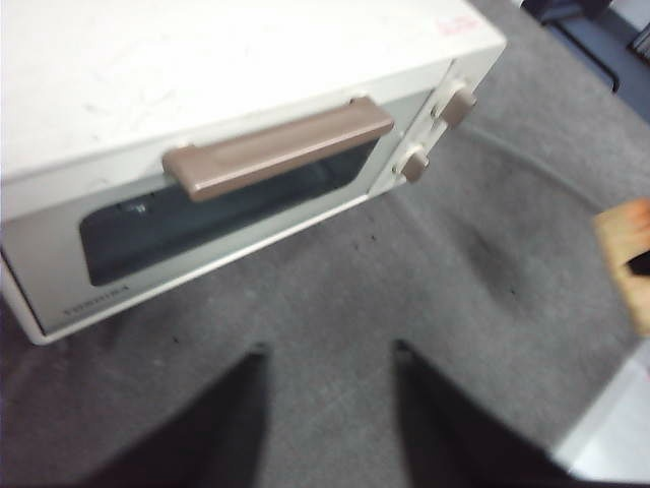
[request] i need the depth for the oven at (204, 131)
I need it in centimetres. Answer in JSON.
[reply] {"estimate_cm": 21.8}
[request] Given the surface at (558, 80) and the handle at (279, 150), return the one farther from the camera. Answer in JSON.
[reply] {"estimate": "surface at (558, 80)"}
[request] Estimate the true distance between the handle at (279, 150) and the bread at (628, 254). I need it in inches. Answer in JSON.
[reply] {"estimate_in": 10.9}
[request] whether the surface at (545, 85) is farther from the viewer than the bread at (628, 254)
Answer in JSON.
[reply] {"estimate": true}
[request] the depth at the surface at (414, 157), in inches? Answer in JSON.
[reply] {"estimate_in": 16.8}
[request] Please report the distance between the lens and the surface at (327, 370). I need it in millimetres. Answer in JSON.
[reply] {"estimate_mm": 388}
